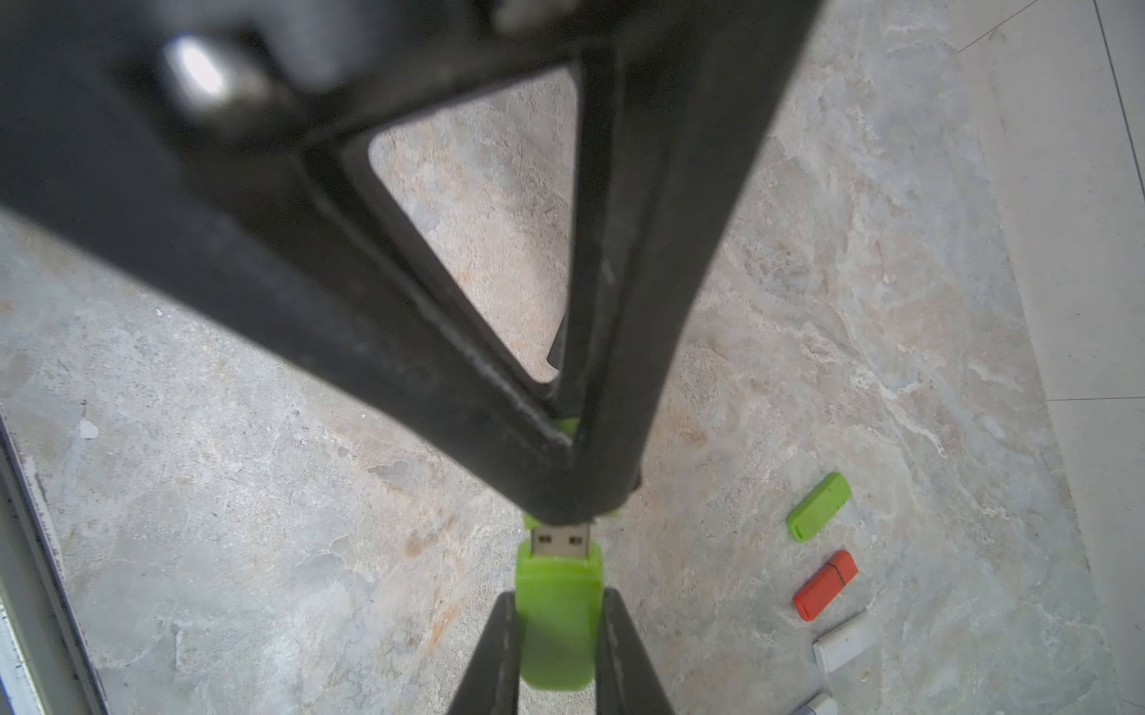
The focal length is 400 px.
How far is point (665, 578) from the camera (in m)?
0.256
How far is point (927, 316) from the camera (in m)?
0.341
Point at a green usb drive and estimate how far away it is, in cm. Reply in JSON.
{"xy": [808, 517], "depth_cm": 28.1}
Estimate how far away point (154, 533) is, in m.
0.182
